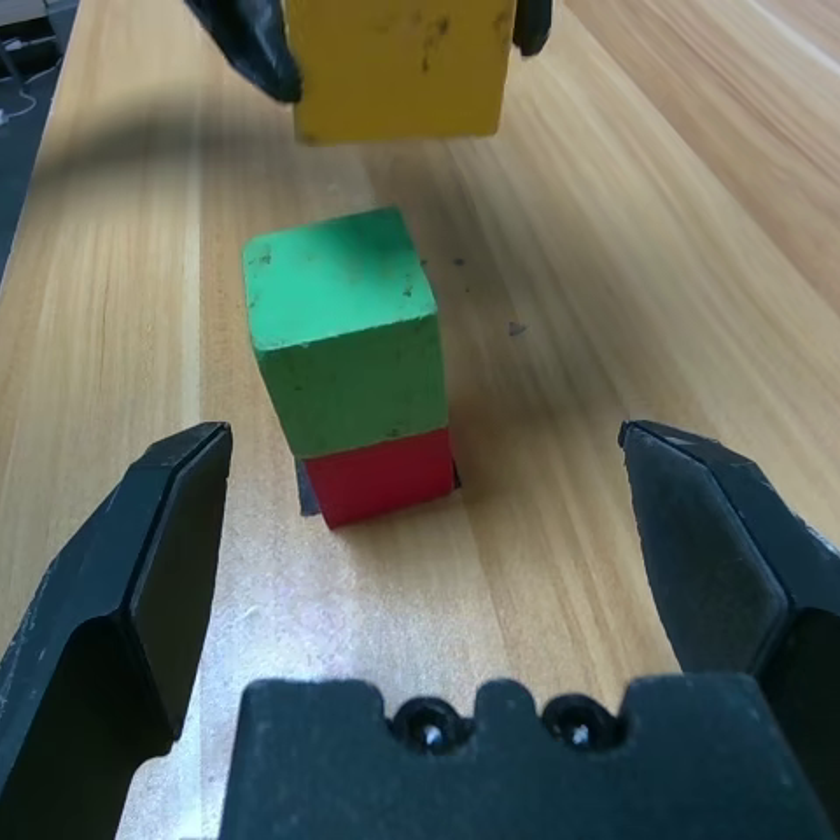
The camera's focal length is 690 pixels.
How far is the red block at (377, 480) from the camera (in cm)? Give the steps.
Physical span ≈ 3.9 cm
Opposite edges: (315, 495), (452, 463)
Span in pixels = sqrt((452 - 315)^2 + (495 - 463)^2) = 141 px
Distance = focal length * physical span / span in pixels = 690 * 3.9 / 141 = 19.1 cm
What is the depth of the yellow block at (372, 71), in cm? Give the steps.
Physical span ≈ 3.6 cm
Opposite edges: (301, 71), (506, 71)
Span in pixels = 506 - 301 = 205 px
Distance = focal length * physical span / span in pixels = 690 * 3.6 / 205 = 12.1 cm
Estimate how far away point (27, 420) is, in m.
0.250
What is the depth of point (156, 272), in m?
0.295
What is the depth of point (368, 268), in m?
0.156
